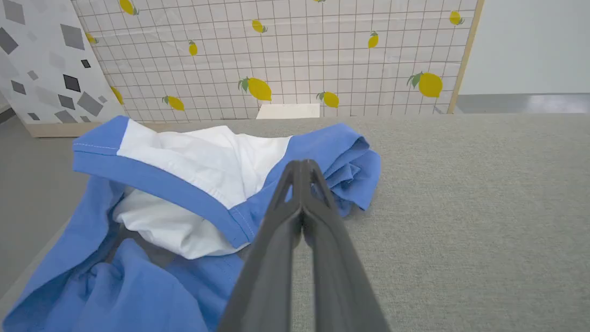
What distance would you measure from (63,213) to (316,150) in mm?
1017

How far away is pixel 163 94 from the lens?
3.302 ft

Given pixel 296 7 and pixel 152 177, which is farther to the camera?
pixel 296 7

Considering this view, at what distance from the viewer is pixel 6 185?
39.20 inches

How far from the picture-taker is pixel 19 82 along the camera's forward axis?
101.2cm

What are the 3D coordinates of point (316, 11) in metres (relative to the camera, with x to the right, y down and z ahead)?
(0.065, -0.474, 0.780)

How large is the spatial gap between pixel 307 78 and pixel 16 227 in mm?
1094

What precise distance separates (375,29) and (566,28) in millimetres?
762

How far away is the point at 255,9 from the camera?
78.9 cm

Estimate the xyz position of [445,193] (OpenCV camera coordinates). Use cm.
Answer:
(16.8, 3.1, 29.9)

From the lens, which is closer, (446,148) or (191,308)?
(191,308)

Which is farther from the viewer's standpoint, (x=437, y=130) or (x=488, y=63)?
(x=488, y=63)

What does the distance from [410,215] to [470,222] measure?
2.23 inches

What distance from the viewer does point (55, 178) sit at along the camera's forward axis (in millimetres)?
1007

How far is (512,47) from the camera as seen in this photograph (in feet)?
3.167

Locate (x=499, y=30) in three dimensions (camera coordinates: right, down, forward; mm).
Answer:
(755, -499, 932)

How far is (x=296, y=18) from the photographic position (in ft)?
2.617

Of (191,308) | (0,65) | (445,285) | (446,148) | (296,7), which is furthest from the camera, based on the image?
(0,65)

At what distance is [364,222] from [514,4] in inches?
43.84

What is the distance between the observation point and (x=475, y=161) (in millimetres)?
337

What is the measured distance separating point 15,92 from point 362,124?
1457 millimetres

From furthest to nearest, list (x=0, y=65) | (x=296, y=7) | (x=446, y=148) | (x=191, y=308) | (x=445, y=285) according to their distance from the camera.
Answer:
(x=0, y=65) → (x=296, y=7) → (x=446, y=148) → (x=445, y=285) → (x=191, y=308)

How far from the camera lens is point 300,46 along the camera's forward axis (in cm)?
85.2
